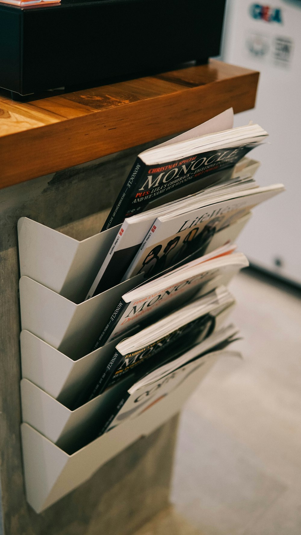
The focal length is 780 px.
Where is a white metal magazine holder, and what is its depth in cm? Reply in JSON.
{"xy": [69, 360], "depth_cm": 123.5}
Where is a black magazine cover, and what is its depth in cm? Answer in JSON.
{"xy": [170, 179], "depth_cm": 120.3}
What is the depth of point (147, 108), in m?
1.23
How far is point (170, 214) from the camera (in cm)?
117.5
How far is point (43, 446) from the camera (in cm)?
137.7
